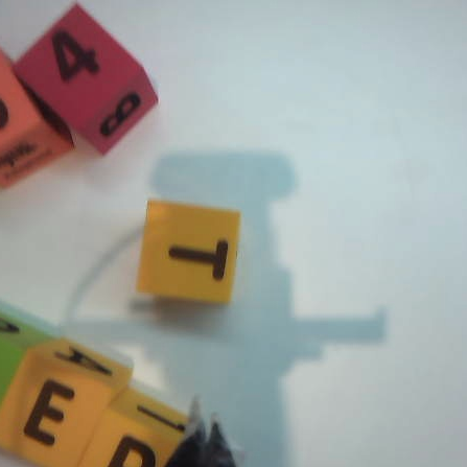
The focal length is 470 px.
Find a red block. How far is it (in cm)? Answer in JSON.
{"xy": [78, 68], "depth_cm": 25.5}
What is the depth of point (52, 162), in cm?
30.3
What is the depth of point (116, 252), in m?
0.301
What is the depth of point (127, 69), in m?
0.256
